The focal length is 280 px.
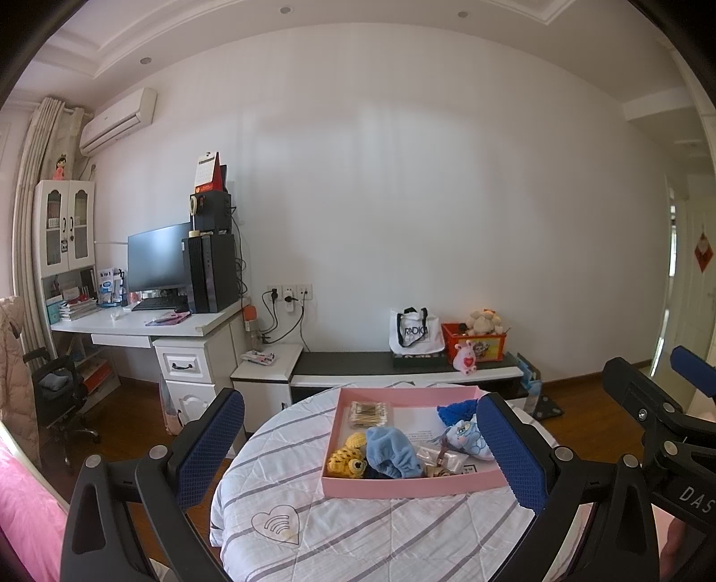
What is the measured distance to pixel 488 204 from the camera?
133.0 centimetres

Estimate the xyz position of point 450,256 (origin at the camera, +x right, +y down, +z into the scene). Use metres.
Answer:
(0.508, -0.300, 1.408)

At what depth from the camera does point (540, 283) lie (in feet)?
4.690

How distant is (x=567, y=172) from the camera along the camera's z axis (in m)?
1.238

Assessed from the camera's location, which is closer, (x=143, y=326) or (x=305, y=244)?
(x=143, y=326)

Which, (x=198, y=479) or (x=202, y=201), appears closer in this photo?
(x=198, y=479)

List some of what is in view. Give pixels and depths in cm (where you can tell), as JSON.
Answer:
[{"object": "pink tray", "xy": [416, 489], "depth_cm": 31.3}, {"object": "white desk", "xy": [148, 325], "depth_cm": 103.2}, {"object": "striped white quilt", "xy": [358, 533], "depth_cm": 26.7}, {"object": "office chair", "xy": [58, 394]}, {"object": "light blue fluffy cloth", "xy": [390, 452], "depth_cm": 33.8}, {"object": "yellow crochet toy", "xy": [343, 464], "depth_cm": 35.1}]

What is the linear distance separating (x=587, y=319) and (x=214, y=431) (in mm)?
2211

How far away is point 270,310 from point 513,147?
173.5 centimetres

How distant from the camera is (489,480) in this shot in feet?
1.000

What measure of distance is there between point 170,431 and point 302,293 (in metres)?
1.158

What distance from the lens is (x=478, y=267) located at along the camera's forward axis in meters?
1.419

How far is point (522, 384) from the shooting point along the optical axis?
1.273 m

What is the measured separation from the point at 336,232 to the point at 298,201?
266 mm

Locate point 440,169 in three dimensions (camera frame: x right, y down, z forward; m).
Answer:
(0.448, -0.763, 1.294)

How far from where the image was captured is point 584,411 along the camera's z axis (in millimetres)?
1330

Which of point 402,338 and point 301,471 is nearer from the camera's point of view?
point 301,471

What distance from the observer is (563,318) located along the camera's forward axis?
1.482 meters
